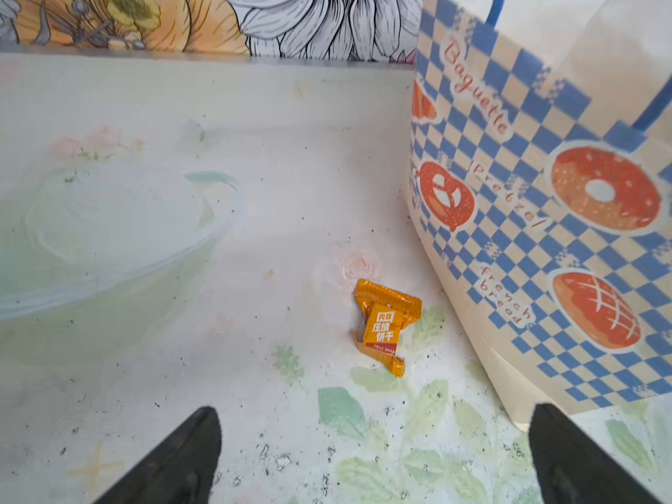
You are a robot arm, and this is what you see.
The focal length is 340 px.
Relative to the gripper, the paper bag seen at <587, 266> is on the right.
